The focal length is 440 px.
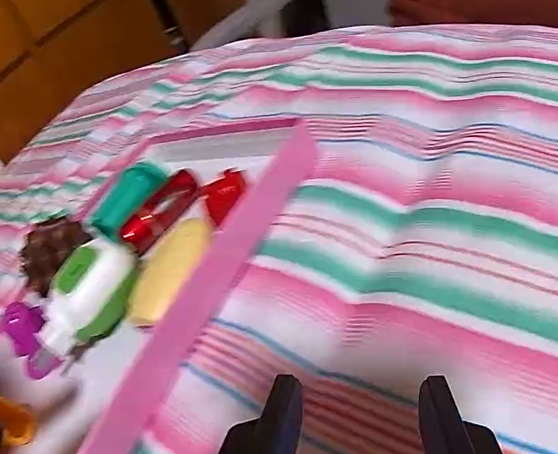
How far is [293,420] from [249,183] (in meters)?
0.200

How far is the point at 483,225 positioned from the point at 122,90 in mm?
669

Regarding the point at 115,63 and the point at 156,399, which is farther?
the point at 115,63

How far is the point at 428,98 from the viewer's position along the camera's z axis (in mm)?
305

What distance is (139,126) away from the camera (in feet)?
1.656

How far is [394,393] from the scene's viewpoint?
0.161 meters

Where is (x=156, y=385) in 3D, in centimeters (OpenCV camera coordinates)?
(-6.2, 7.5, 19.8)

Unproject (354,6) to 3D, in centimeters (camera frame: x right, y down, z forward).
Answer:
(16.0, -53.6, 95.5)

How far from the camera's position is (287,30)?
1182 millimetres

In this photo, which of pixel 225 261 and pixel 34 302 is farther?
pixel 34 302

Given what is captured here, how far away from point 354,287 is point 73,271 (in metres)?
0.170

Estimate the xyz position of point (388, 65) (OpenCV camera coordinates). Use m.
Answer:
(0.091, -0.142, 0.357)

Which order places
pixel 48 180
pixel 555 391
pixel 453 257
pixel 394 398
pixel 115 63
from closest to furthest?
pixel 555 391 < pixel 394 398 < pixel 453 257 < pixel 48 180 < pixel 115 63

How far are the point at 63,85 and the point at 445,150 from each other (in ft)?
3.392

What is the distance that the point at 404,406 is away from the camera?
0.155m

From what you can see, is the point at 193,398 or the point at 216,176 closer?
the point at 193,398

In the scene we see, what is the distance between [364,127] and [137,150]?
0.215m

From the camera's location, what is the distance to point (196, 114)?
451 millimetres

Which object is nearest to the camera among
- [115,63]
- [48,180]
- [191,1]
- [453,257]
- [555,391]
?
[555,391]

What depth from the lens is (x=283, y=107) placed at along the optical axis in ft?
1.207

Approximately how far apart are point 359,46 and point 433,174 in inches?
8.16

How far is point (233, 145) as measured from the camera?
33.8 centimetres

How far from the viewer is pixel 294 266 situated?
0.234 meters
